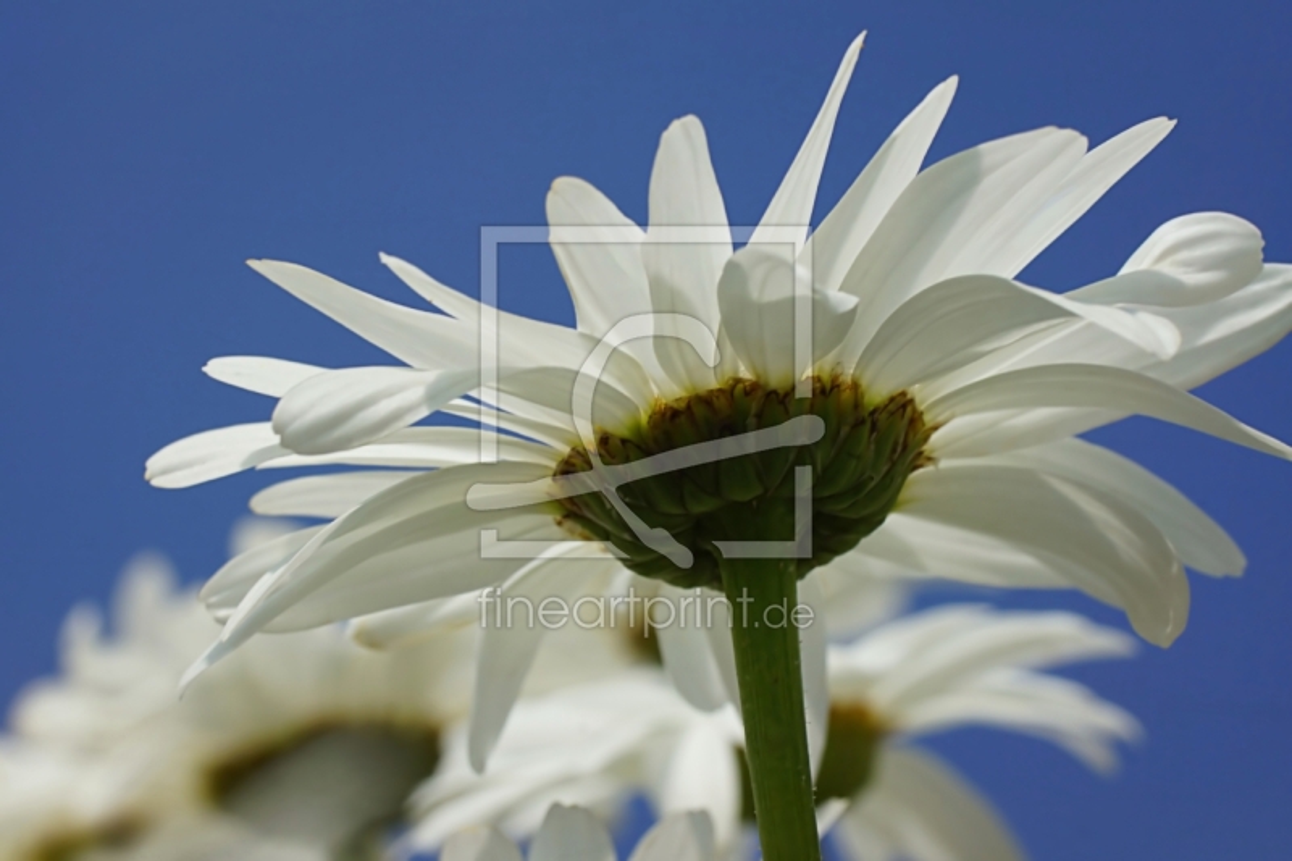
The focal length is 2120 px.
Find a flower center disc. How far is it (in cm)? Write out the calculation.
Position in the image: (753, 477)
Edge pixels: (559, 519), (927, 438)
Size in the image = sqrt((927 - 559)**2 + (519 - 438)**2) = 377 px
True size ~ 2.4 cm
Depth = focal length * true size / size in the image = 2120 * 2.4 / 377 = 13.5 cm
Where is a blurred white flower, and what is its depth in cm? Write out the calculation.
Position in the image: (856, 742)
Edge pixels: (417, 793), (1121, 709)
Size in the image = sqrt((1121 - 417)**2 + (793 - 709)**2) = 709 px
True size ~ 8.1 cm
Depth = focal length * true size / size in the image = 2120 * 8.1 / 709 = 24.2 cm
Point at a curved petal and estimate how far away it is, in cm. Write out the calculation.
Position in the image: (390, 554)
Edge pixels: (186, 674), (545, 470)
Size in the image = sqrt((545 - 186)**2 + (674 - 470)**2) = 413 px
True size ~ 2.7 cm
Depth = focal length * true size / size in the image = 2120 * 2.7 / 413 = 13.9 cm
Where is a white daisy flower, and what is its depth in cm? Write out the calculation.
Position in the image: (769, 403)
Edge pixels: (155, 483), (1286, 330)
Size in the image = sqrt((1286 - 155)**2 + (483 - 330)**2) = 1141 px
True size ~ 7.3 cm
Depth = focal length * true size / size in the image = 2120 * 7.3 / 1141 = 13.6 cm
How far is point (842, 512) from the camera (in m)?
0.14
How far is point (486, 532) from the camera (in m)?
0.14
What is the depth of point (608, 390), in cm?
13.5
